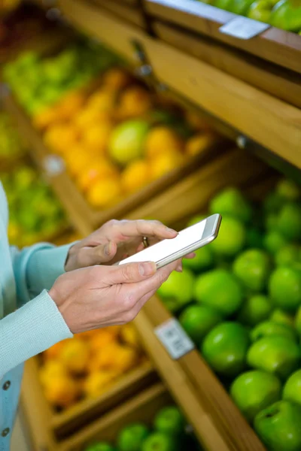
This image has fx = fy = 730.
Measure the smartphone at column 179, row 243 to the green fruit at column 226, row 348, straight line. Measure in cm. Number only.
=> 25.5
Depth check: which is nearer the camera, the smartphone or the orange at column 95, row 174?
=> smartphone
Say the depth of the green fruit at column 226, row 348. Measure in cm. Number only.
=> 100.3
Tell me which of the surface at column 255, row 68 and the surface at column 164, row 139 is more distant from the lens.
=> surface at column 164, row 139
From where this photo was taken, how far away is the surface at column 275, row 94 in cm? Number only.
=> 88.8
